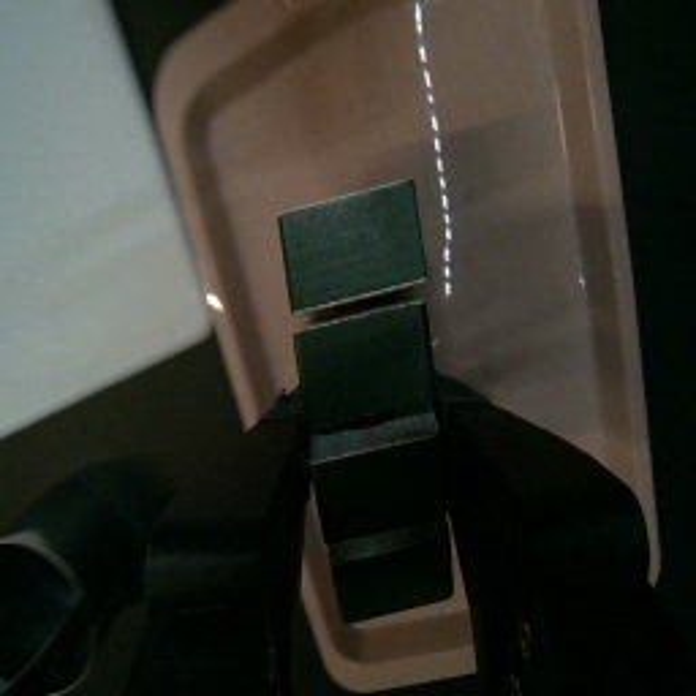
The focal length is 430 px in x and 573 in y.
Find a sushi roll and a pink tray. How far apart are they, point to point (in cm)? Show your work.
Sushi roll: at (354, 259), depth: about 9.8 cm
Pink tray: at (542, 273), depth: about 17.0 cm
Gap across the image: about 7.7 cm
Depth gap = 17.0 - 9.8 = 7.2 cm
Straight-line distance = sqrt(gap across the image^2 + depth gap^2) = sqrt(7.7^2 + 7.2^2) = 10.5 cm
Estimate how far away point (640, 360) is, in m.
0.170
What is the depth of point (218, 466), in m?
0.091
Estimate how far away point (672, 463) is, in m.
0.185
